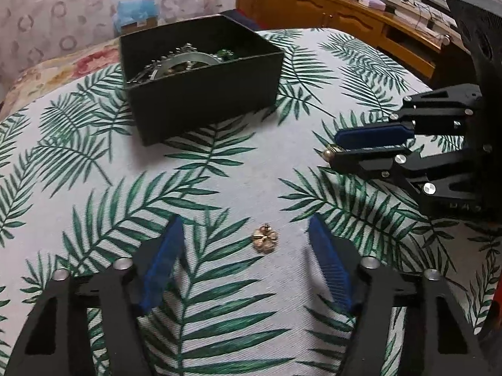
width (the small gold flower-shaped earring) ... 0.016m
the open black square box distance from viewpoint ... 0.165m
